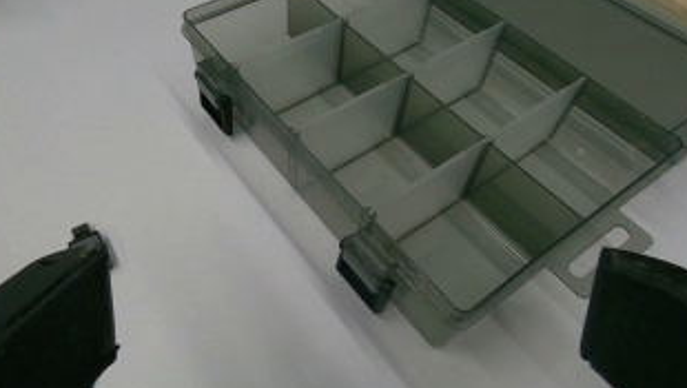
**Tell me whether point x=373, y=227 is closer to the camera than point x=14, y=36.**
Yes.

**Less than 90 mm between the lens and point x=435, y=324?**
No.

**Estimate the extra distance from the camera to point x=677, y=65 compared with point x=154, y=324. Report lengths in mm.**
Around 108 mm.

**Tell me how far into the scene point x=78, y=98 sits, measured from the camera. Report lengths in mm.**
Around 261 mm.

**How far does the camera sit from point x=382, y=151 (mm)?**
Around 249 mm.

